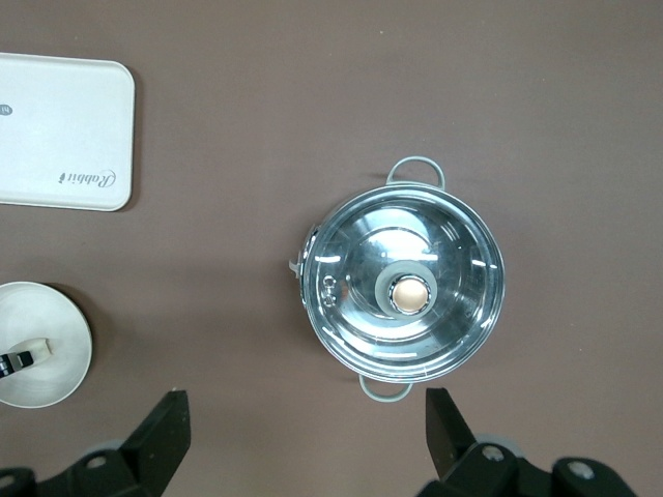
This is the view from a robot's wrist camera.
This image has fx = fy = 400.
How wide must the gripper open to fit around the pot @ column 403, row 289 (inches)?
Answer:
9.5 inches
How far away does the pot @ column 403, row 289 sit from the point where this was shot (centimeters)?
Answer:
42.7 centimeters
